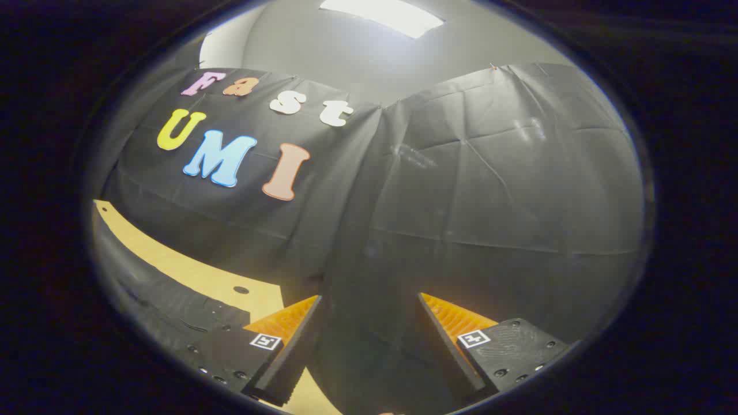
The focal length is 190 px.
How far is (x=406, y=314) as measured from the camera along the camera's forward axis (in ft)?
1.42

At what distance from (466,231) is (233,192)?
0.95 m

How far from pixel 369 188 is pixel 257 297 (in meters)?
0.70

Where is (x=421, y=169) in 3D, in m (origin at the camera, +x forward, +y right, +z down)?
(0.650, 0.193, -0.181)

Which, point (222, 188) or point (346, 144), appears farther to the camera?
point (346, 144)

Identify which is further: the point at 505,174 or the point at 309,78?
the point at 309,78

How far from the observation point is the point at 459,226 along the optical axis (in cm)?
45.8

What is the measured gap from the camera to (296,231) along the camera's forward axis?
84.2 cm

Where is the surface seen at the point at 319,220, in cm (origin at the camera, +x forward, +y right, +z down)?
(89.8, -25.2, 4.5)

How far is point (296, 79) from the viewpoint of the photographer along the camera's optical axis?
89.3cm

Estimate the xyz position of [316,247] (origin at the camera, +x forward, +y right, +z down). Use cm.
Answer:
(87.6, -26.5, 19.8)

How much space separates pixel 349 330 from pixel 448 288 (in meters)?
0.40

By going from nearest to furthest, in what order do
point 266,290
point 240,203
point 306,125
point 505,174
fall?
point 505,174 < point 266,290 < point 240,203 < point 306,125

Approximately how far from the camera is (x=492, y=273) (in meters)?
0.34

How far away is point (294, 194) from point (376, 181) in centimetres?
41.1

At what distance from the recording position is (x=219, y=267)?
620 mm

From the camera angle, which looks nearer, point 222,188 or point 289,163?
point 222,188

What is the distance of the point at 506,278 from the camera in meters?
0.31

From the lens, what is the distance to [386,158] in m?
0.86

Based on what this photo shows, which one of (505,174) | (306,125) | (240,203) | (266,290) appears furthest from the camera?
(306,125)

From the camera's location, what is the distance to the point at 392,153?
0.83 m

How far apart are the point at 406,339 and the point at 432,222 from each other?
15.68 inches

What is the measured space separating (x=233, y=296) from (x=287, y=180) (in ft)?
2.16
